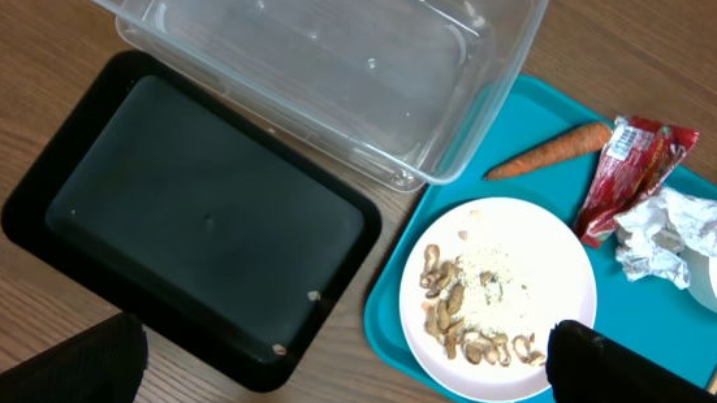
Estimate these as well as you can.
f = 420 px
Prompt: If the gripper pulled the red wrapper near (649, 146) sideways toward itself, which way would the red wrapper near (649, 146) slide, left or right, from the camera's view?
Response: left

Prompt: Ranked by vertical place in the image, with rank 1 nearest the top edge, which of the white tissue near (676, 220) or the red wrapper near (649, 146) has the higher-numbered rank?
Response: the white tissue

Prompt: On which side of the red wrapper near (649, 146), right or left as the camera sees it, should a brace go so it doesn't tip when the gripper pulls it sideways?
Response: left

